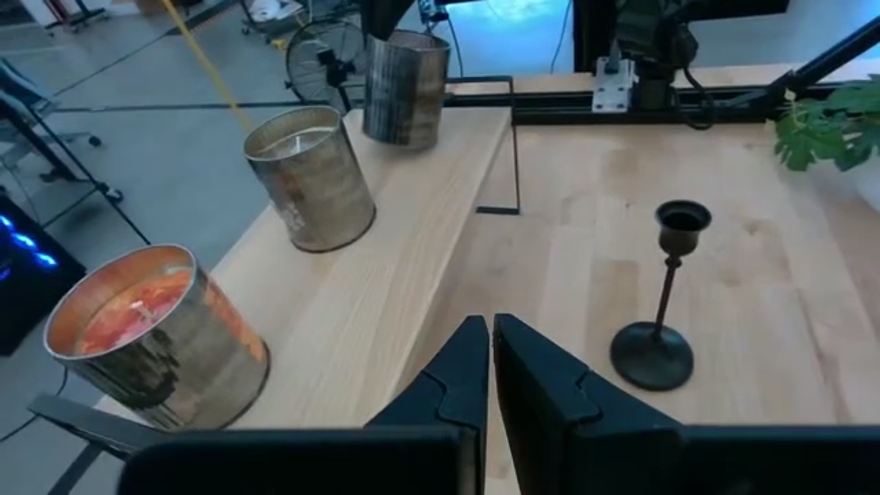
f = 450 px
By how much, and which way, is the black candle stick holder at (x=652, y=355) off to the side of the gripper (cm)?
Roughly 17.1 centimetres right.
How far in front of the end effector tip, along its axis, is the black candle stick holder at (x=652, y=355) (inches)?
Approx. 9.3 inches.
